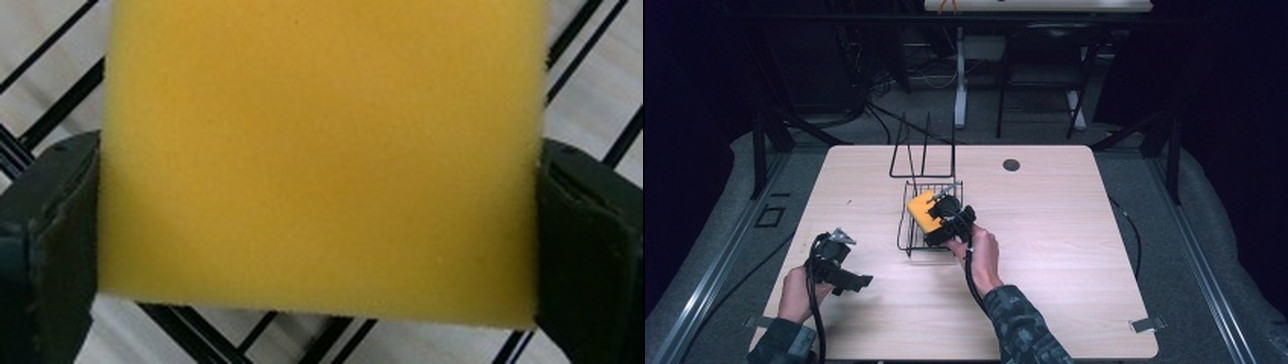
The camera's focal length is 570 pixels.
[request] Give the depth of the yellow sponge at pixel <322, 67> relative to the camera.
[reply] 3.4in
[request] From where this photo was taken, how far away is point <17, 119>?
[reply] 6.6in
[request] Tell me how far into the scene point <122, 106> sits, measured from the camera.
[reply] 3.3in
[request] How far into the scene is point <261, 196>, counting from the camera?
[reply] 3.4in
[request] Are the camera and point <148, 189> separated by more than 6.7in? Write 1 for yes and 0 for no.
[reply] 0
